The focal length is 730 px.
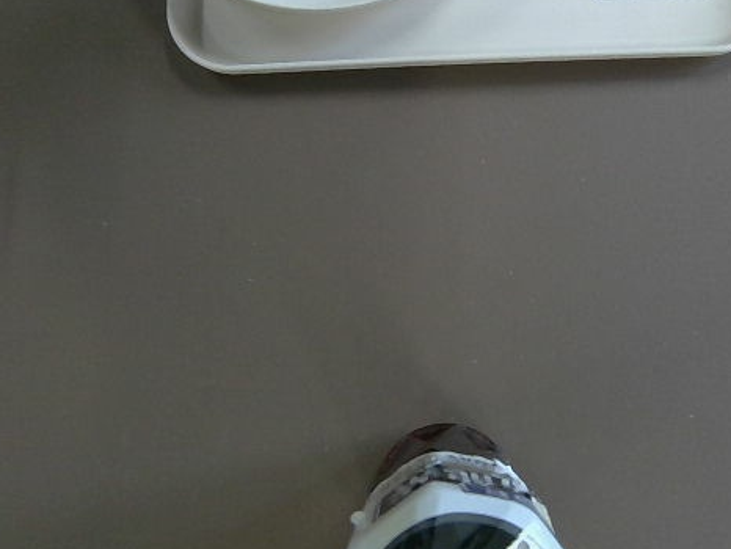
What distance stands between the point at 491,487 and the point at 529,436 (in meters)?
0.133

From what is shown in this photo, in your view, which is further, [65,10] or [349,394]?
[65,10]

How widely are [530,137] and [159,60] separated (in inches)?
7.79

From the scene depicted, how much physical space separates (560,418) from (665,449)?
0.050m

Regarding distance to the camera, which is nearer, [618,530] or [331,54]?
[618,530]

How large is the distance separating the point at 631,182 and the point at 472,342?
0.366 feet

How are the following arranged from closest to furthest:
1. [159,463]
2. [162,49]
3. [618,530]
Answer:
1. [618,530]
2. [159,463]
3. [162,49]

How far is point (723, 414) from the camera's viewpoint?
1.097ft

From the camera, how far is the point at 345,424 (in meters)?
0.351

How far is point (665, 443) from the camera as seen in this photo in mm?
336

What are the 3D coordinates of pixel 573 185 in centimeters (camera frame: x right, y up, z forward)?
(10.3, 4.4, 35.3)

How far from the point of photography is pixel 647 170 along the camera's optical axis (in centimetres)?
35.1

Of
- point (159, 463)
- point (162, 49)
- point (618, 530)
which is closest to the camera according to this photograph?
point (618, 530)

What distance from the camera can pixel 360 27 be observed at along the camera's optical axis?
37.1 cm

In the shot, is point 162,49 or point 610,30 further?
point 162,49

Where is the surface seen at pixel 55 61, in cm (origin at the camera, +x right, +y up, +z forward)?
(-16.4, 11.3, 38.8)

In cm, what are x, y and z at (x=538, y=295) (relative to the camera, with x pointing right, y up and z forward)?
(8.4, -1.0, 34.9)

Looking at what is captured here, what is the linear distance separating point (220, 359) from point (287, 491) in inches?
2.78

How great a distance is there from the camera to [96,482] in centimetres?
36.0

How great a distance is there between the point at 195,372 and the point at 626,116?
0.815ft

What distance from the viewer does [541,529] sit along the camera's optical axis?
195 millimetres

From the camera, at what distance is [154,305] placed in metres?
0.367

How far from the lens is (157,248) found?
37.0cm
